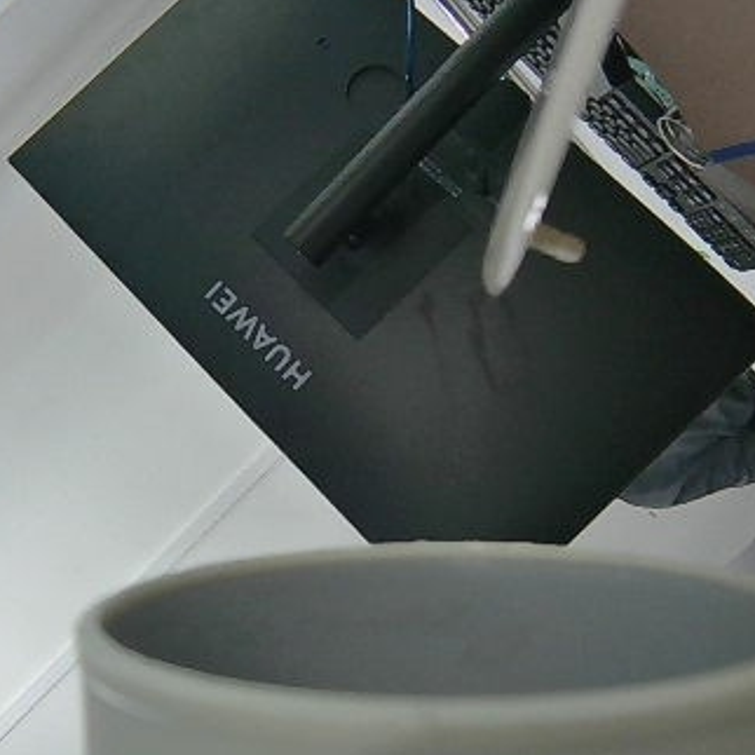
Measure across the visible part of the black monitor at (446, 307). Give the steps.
Real span: about 52.0 cm
Endpoints: (163, 19), (623, 488)
Apparent span = sqrt((623 - 163)^2 + (488 - 19)^2) = 657 px
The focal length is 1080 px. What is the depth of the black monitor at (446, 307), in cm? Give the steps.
Depth = focal length * real span / apparent span = 1080 * 52.0 / 657 = 85.5 cm
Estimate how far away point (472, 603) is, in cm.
16.1
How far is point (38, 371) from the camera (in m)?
2.56
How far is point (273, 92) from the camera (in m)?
0.85
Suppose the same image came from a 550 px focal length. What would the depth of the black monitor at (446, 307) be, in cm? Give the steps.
Depth = focal length * real span / apparent span = 550 * 52.0 / 657 = 43.5 cm
